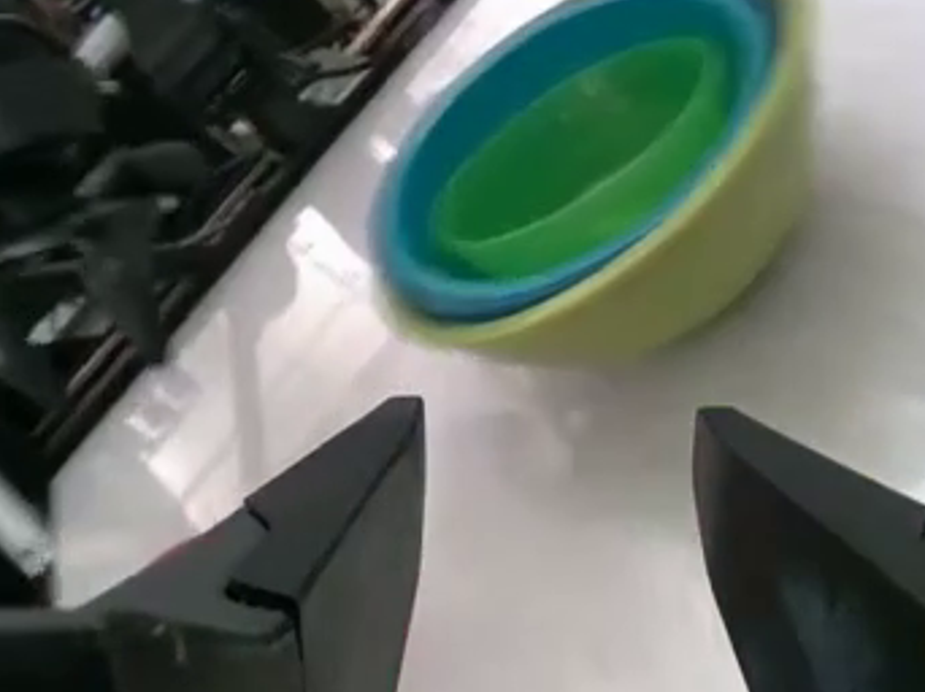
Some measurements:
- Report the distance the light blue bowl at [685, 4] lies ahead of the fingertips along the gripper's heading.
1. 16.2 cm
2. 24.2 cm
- 2.
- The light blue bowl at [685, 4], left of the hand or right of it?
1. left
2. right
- 2.
